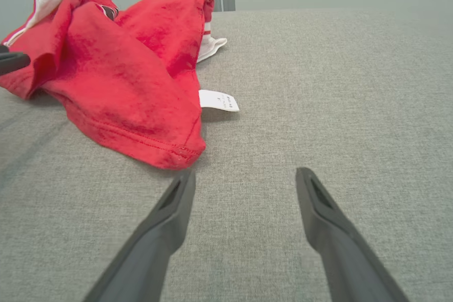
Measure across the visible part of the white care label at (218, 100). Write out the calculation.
True span ≈ 3.1 cm
Edges: (199, 98), (236, 103)
Apparent span = √((236 - 199)² + (103 - 98)²) = 37 px
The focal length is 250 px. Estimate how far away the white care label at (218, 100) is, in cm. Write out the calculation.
Distance = focal length × true span / apparent span = 250 × 3.1 / 37 = 20.9 cm
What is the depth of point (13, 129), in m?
0.221
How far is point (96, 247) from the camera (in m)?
0.158
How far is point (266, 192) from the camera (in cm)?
17.3
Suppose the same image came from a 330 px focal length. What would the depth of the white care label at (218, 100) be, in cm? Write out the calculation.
Distance = focal length × true span / apparent span = 330 × 3.1 / 37 = 27.6 cm
